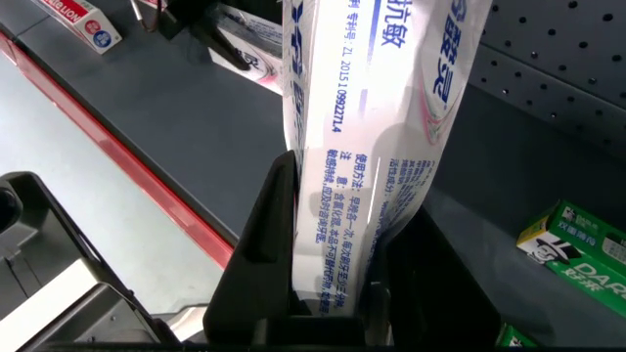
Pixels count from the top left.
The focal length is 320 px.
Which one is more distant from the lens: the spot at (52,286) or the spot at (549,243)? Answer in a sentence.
Comparing the spot at (52,286) with the spot at (549,243), the object at greater depth is the spot at (52,286).
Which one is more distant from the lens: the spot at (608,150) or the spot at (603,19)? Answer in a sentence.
Comparing the spot at (608,150) with the spot at (603,19), the object at greater depth is the spot at (608,150).
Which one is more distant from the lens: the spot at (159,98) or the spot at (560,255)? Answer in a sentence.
Comparing the spot at (159,98) with the spot at (560,255), the object at greater depth is the spot at (159,98).
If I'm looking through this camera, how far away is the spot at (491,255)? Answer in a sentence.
The spot at (491,255) lies at roughly 0.285 m from the camera.
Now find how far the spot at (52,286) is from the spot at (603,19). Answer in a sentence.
The segment joining the spot at (603,19) and the spot at (52,286) has a length of 0.636 m.
